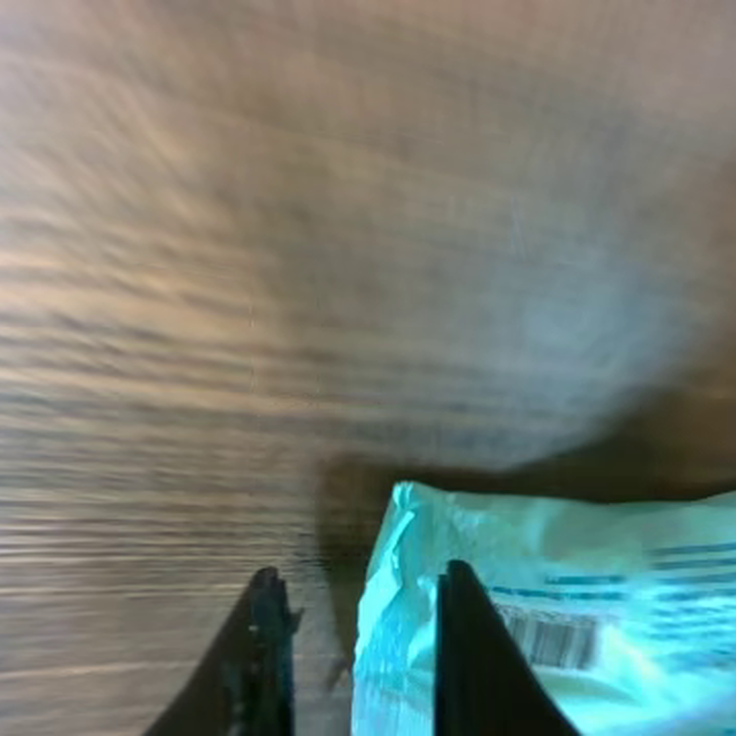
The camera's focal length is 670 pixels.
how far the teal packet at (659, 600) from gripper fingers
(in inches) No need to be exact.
2
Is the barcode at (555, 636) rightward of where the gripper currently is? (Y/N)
Y
